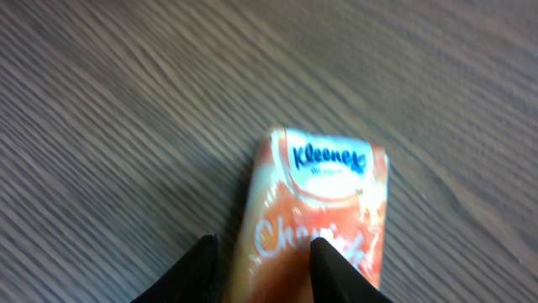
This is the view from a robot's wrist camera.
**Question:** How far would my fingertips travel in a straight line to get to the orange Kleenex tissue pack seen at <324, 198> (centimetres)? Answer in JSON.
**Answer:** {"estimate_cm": 2.7}

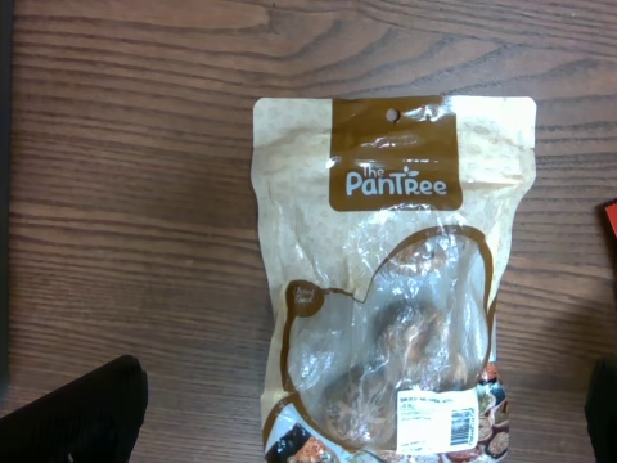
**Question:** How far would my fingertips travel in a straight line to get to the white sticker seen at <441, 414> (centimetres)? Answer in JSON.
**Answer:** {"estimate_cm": 16.3}

